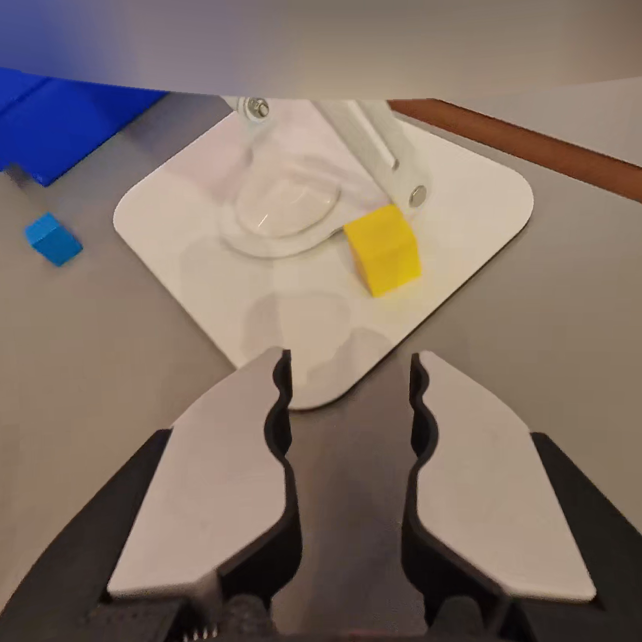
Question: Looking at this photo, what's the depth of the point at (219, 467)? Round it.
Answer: 8 centimeters

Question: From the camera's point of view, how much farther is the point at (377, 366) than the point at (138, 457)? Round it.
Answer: 10 centimeters

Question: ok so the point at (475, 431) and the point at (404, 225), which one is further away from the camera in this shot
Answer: The point at (404, 225)

